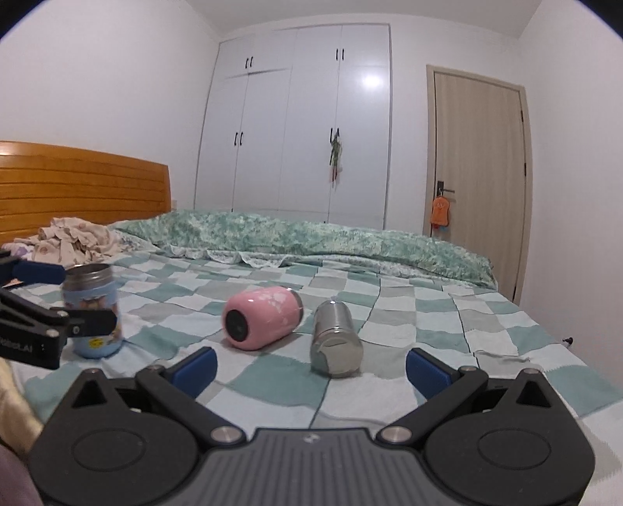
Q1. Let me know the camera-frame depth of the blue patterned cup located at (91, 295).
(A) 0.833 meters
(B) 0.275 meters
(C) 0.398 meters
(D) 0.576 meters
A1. B

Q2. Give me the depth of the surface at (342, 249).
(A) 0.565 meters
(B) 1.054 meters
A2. B

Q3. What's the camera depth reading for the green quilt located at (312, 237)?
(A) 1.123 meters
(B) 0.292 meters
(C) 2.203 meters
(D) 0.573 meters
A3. A

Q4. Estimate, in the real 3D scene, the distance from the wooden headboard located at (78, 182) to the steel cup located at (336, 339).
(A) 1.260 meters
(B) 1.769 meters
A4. B

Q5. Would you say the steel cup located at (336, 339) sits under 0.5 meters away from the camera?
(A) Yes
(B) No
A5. A

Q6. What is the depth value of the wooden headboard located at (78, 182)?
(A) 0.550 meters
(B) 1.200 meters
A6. B

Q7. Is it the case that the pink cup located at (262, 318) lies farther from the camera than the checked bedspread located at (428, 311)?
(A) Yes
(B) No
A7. B

